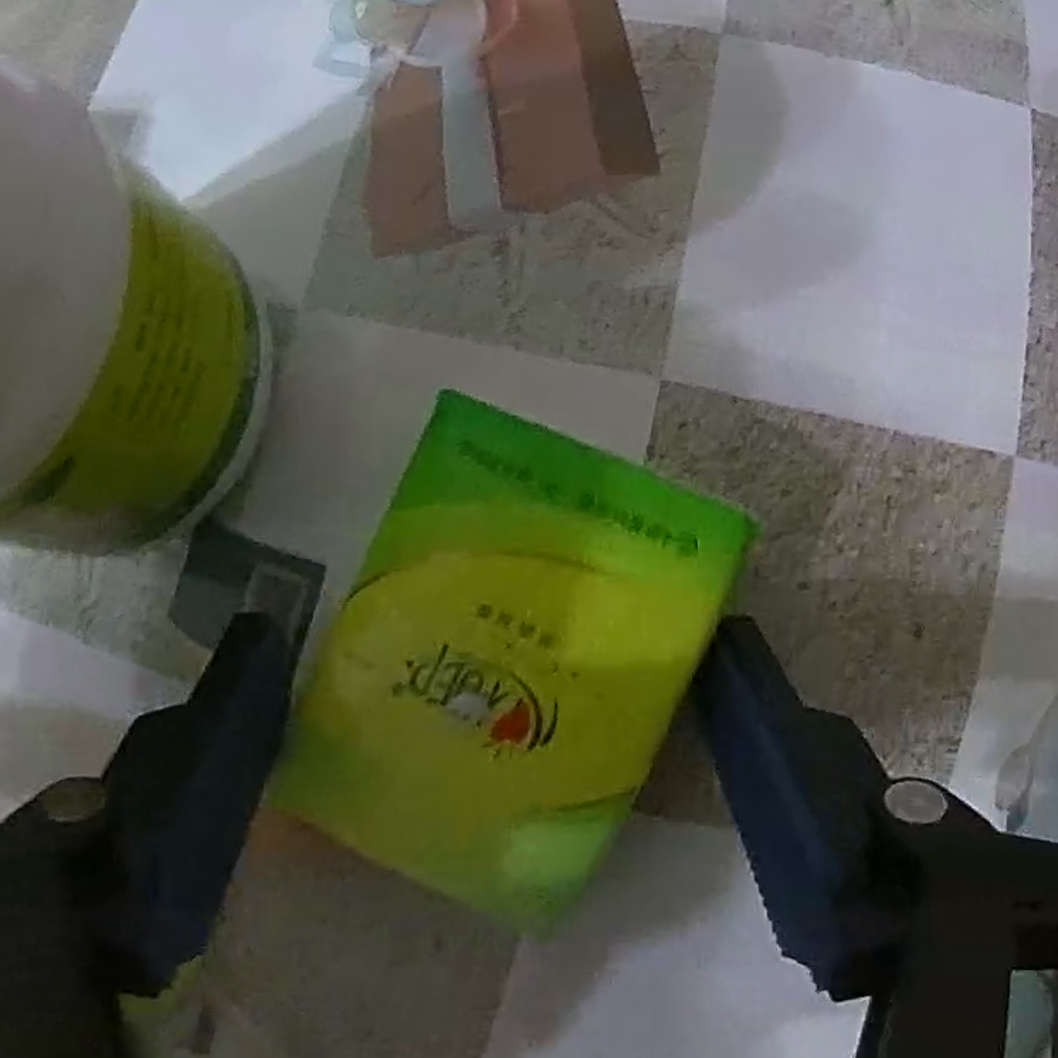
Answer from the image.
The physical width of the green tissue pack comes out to two inches.
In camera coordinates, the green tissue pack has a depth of four inches.
